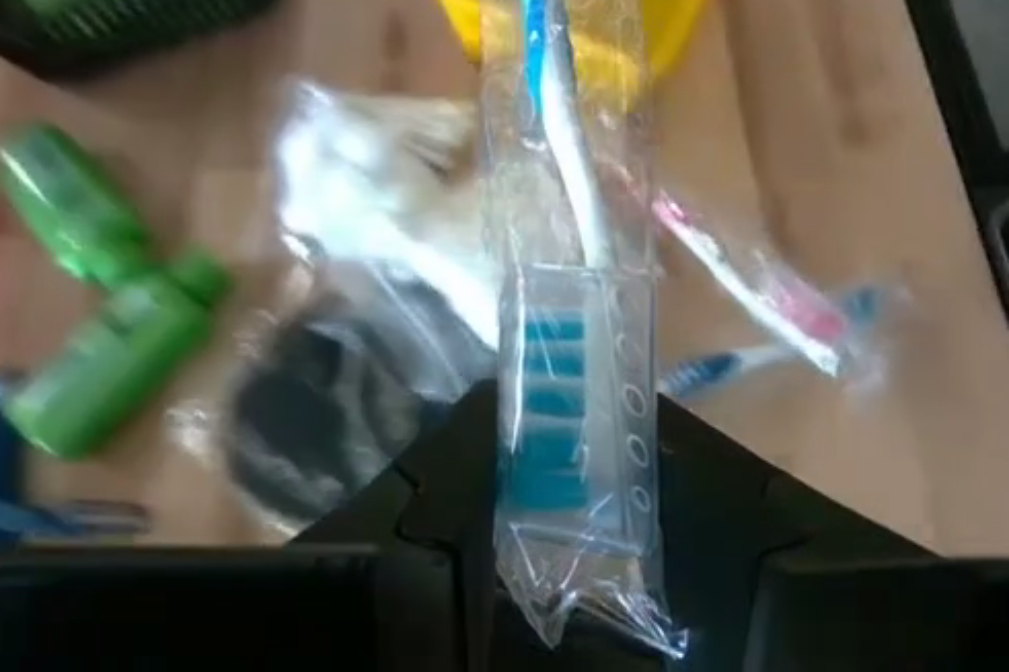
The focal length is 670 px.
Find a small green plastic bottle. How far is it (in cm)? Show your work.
Pixel: (68, 407)
Edge pixels: (34, 442), (213, 261)
Apparent size = √((213 - 34)² + (442 - 261)²) = 255 px
Actual size ≈ 9.9 cm
Depth = focal length × actual size / apparent size = 670 × 9.9 / 255 = 26.0 cm
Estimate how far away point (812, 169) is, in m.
0.31
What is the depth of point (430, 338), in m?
0.27
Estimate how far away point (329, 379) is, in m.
0.27
